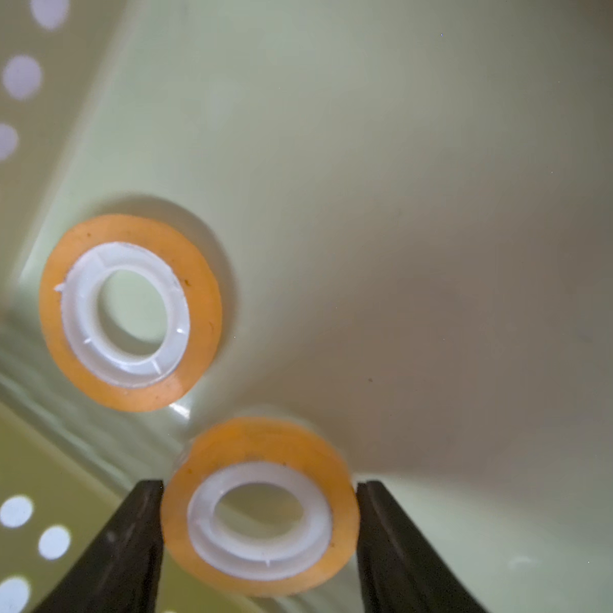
Q1. How far should the hand move laterally to line up with the orange tape roll near <110, 243>? Reply in plain English.
A1. The TCP must translate sideways to align with the orange tape roll near <110, 243>, by 4.5 cm to the left.

Q2. Tell me the distance from the viewpoint to the orange tape roll near <110, 243>. Reply in plain English.
A2. The distance between the lens and the orange tape roll near <110, 243> is 9.7 cm.

Q3. Along the gripper frame's vertical axis, how far is the orange tape roll near <110, 243> from where the gripper points? Reply in plain English.
A3. Seen from the wrist camera, the orange tape roll near <110, 243> sits off the gripper axis vertically, at 5.9 cm up.

